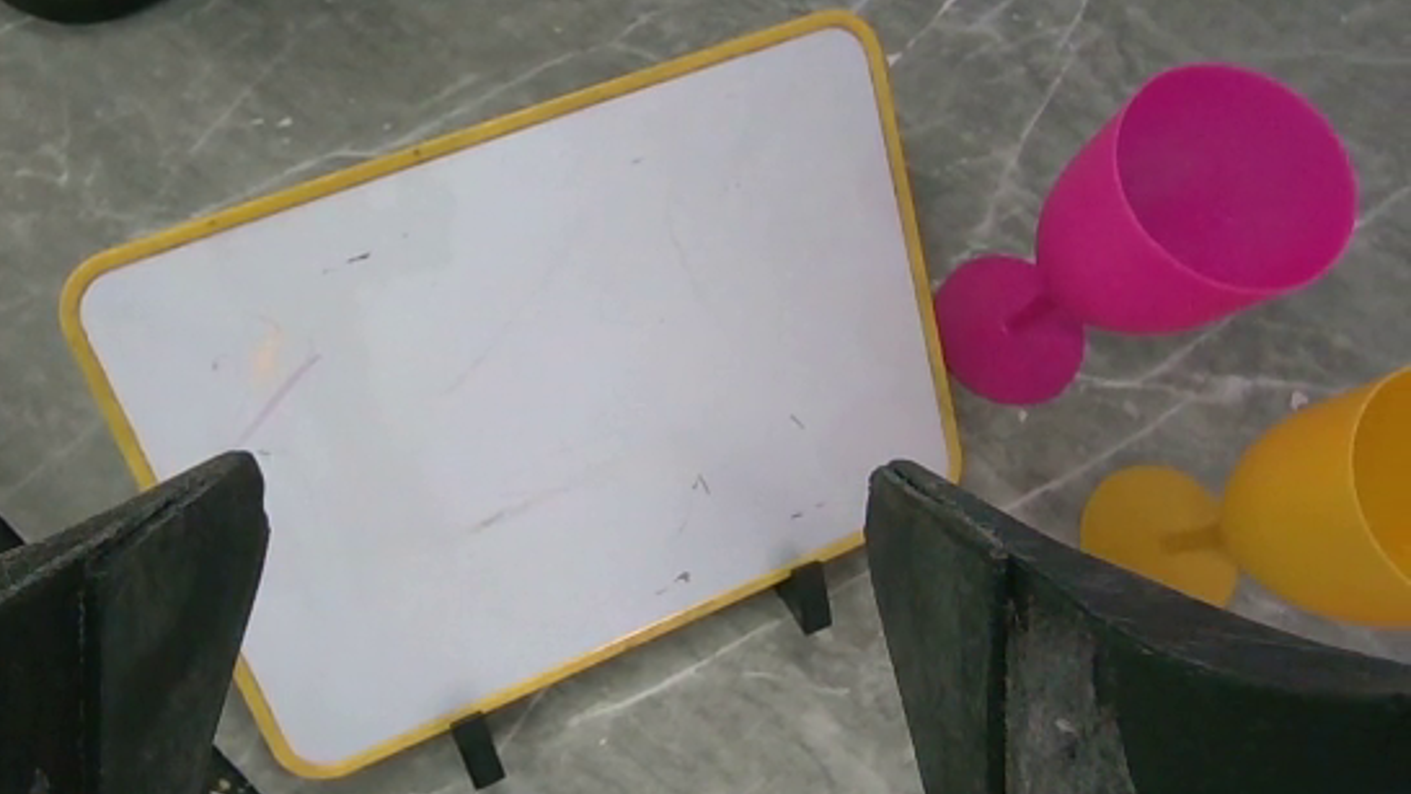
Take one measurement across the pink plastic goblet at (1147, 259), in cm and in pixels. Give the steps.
Real size ≈ 7.5 cm
Opposite edges: (1093, 137), (1178, 329)
Size in the image = √((1178 - 1093)² + (329 - 137)²) = 210 px
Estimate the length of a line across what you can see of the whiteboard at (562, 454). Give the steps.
Real size ≈ 20.7 cm
Opposite edges: (454, 136), (627, 642)
Size in the image = √((627 - 454)² + (642 - 136)²) = 535 px
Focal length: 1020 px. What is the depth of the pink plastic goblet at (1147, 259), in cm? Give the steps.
Distance from the camera = focal length · real size / size in the image = 1020 · 7.5 / 210 = 36.4 cm
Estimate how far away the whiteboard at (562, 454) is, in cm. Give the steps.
Distance from the camera = focal length · real size / size in the image = 1020 · 20.7 / 535 = 39.5 cm
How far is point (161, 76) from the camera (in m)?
0.492
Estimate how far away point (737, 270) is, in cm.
38.0
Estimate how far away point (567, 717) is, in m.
0.420
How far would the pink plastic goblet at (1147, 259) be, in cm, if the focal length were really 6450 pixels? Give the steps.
Distance from the camera = focal length · real size / size in the image = 6450 · 7.5 / 210 = 230.4 cm
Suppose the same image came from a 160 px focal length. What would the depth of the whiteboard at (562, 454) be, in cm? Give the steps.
Distance from the camera = focal length · real size / size in the image = 160 · 20.7 / 535 = 6.2 cm
